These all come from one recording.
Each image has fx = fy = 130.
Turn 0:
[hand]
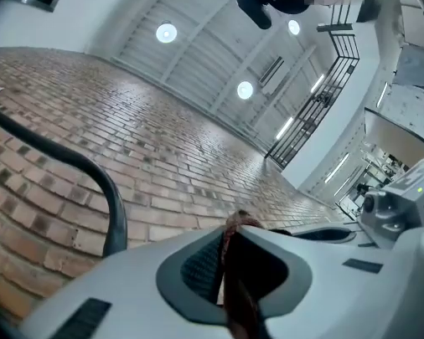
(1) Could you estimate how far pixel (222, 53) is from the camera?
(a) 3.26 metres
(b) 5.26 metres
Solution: a
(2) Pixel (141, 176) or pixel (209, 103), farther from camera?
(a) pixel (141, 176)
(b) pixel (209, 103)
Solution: b
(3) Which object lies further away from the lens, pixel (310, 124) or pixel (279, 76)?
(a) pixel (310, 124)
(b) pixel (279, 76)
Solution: b
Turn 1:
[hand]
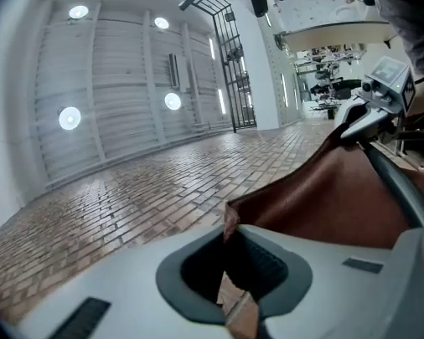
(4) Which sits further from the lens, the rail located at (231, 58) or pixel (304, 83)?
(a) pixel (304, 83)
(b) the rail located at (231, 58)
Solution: a
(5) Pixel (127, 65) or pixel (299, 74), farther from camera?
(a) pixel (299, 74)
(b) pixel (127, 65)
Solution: a
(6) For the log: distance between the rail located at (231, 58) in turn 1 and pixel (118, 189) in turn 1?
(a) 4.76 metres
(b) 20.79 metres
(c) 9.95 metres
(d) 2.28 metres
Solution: a
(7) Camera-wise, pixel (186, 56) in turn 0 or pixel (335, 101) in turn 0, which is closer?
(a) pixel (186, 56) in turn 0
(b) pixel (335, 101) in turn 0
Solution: b
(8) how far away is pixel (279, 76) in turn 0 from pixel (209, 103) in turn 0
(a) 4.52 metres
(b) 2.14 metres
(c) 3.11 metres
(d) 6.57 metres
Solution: c
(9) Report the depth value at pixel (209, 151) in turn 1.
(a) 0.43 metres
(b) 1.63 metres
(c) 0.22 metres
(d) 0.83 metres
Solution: b
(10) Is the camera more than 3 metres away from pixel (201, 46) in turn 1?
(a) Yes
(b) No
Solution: a
